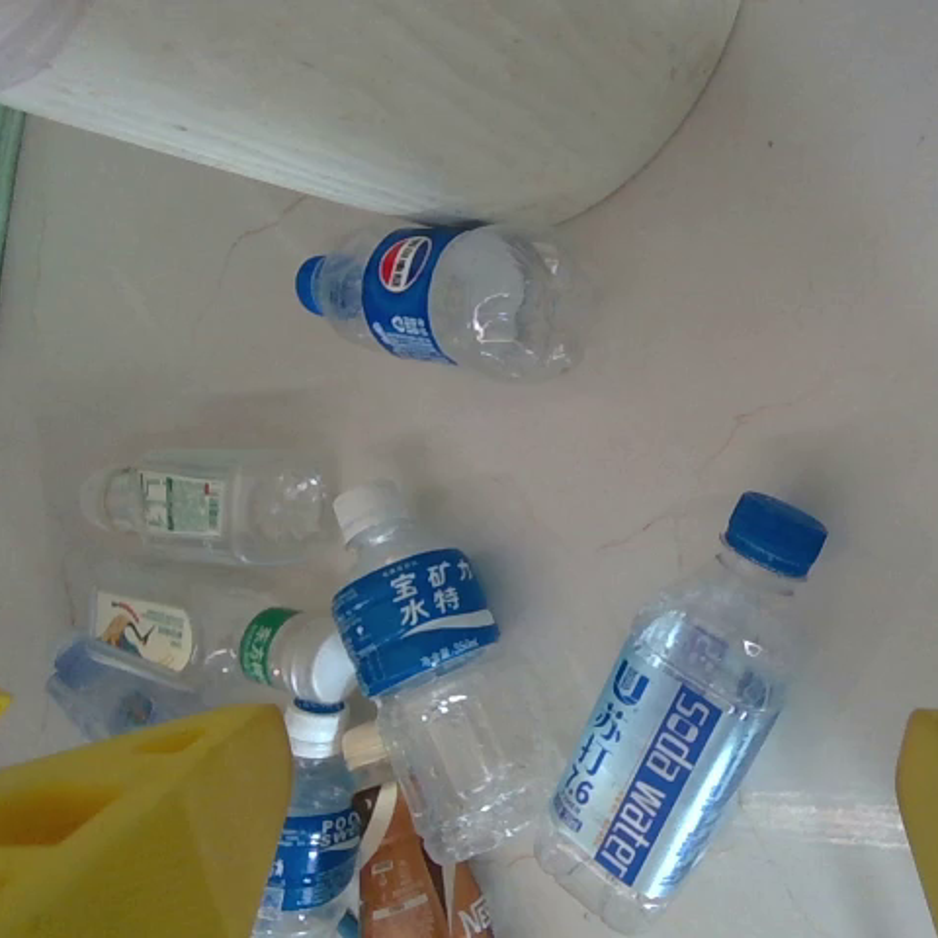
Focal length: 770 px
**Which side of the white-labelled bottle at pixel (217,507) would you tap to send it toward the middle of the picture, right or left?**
Left

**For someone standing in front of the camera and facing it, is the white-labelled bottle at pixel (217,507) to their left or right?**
Right

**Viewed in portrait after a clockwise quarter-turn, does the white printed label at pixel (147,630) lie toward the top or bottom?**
Top

